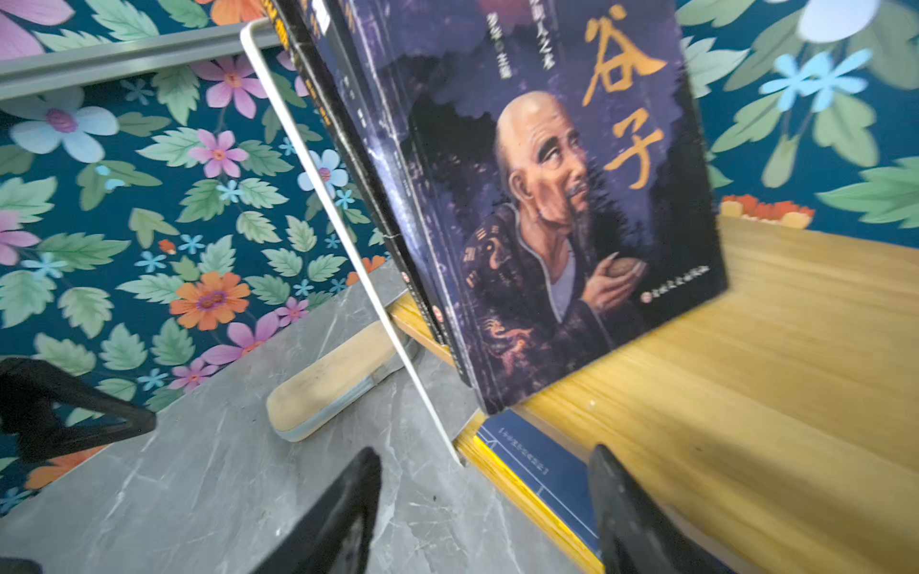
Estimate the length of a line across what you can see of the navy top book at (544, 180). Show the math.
True size ≈ 15.3 cm
Edges: (394, 211), (703, 148)
Apparent size = √((703 - 394)² + (211 - 148)²) = 315 px
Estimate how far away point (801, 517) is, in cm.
10.6
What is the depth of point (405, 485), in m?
0.337
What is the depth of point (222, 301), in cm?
56.0
